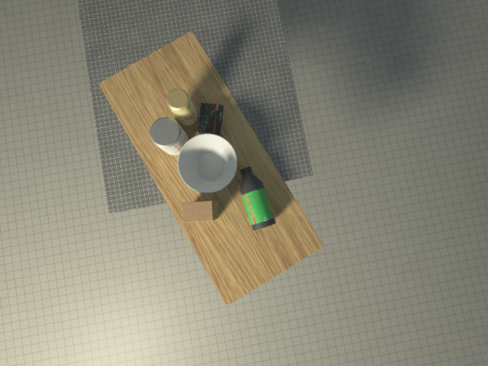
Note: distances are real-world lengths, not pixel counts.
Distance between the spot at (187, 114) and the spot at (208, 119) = 7.7 cm
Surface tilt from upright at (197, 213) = 90 deg
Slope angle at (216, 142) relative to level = 64 deg
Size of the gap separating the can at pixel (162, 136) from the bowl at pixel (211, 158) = 0.7 cm
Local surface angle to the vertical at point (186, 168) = 26 deg
